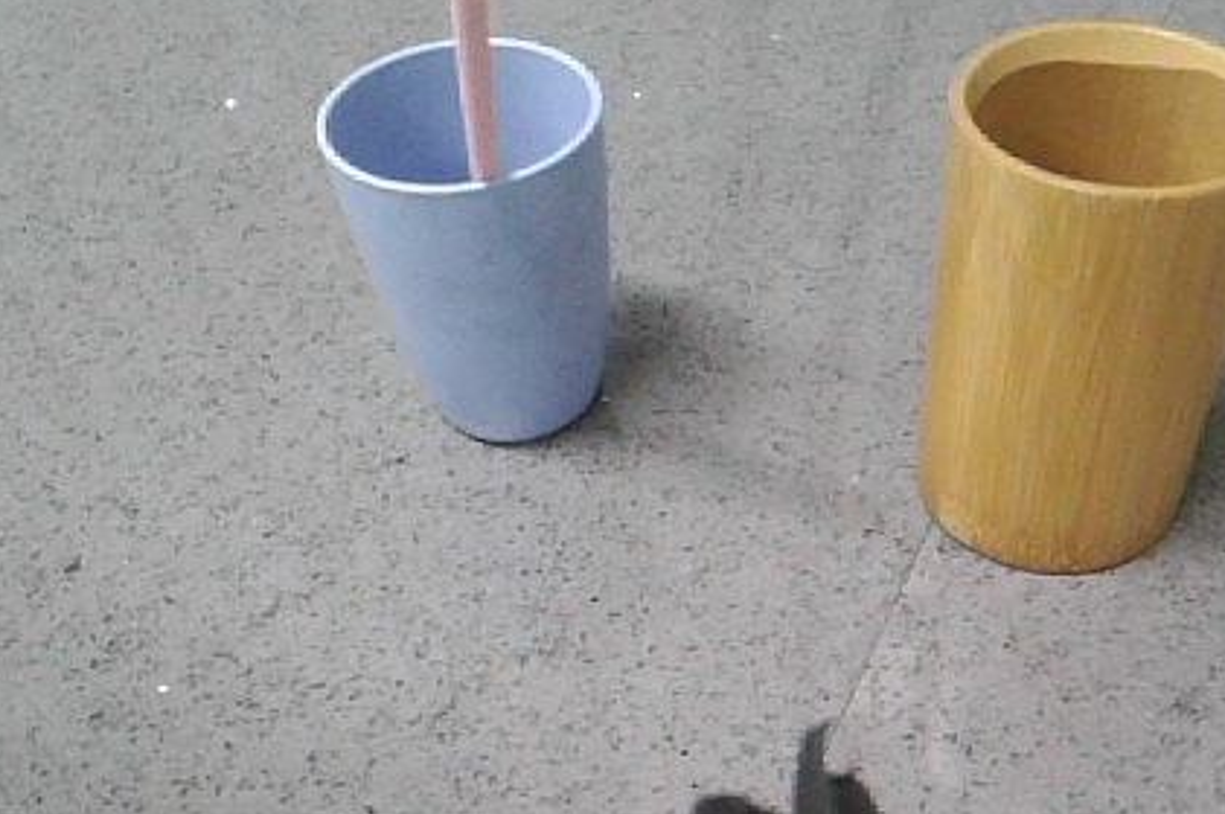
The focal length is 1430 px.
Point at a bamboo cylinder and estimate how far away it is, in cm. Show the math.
Location: (1112, 146)
Endpoints: (991, 552), (1145, 28)
Span in the image = sqrt((1145 - 991)**2 + (552 - 28)**2) = 546 px
Actual span ~ 14.7 cm
Depth = focal length * actual span / span in the image = 1430 * 14.7 / 546 = 38.5 cm
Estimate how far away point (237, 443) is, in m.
0.465
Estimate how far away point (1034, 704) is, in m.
0.387
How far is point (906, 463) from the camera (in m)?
0.450
